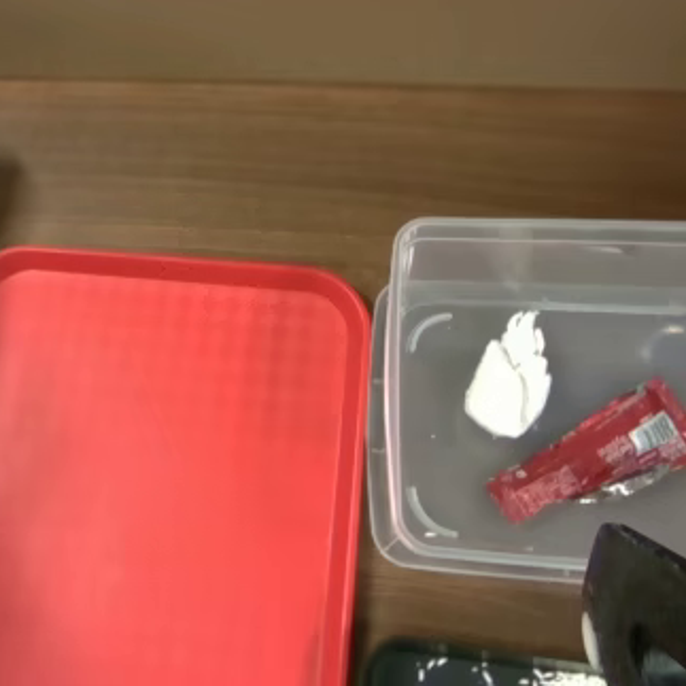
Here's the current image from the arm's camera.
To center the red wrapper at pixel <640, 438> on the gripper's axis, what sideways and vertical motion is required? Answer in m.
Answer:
right 0.231 m, down 0.176 m
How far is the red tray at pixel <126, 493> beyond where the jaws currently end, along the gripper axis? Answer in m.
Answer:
roughly 0.283 m
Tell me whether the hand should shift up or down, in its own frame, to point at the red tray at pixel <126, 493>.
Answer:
down
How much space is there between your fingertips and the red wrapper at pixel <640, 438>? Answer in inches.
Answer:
roughly 15.7 in
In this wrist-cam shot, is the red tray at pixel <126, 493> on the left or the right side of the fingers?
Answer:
left
